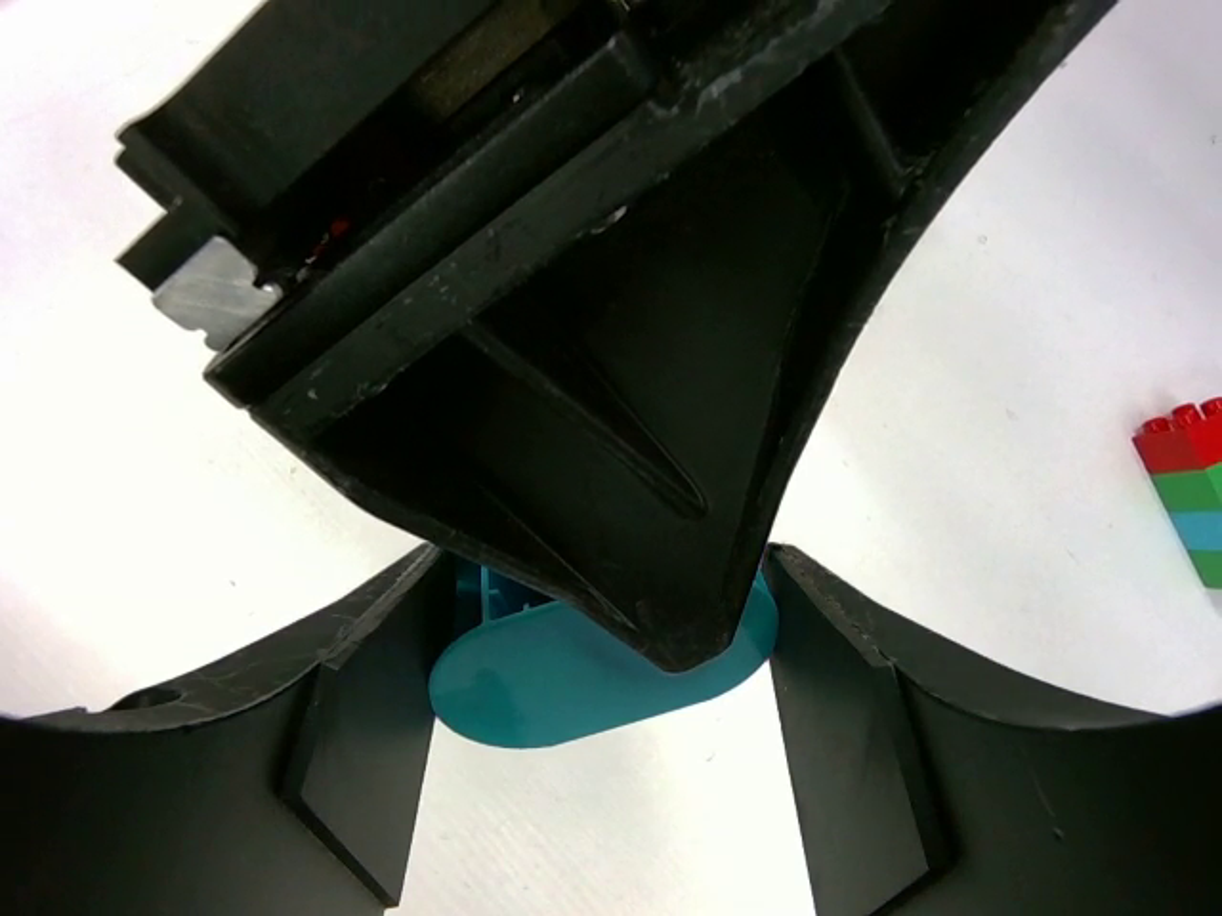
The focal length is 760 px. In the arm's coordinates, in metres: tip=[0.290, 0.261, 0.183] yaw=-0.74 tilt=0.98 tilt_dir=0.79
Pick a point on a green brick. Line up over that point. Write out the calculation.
Green brick: pixel (1186, 491)
Going straight down, the gripper lands at: (604, 560)
Gap right in the picture ≈ 0.265 m
Gap up in the picture ≈ 0.026 m
Picture right, in the arm's axes = (cos(yaw), sin(yaw)) = (cos(-0.74), sin(-0.74)) = (0.738, -0.674)
Picture up, in the arm's axes = (-sin(yaw), cos(yaw)) = (0.674, 0.738)
Move = gap right × picture right + gap up × picture up = 0.265 × (0.738, -0.674) + 0.026 × (0.674, 0.738) = (0.213, -0.159) m
Target = tip + move = (0.290, 0.261) + (0.213, -0.159) = (0.503, 0.102) m
Length of the move = √(0.213² + (-0.159)²) = 0.266 m
Lined up to begin with (within 0.02 m)? 0.266 ≥ 0.02, so no
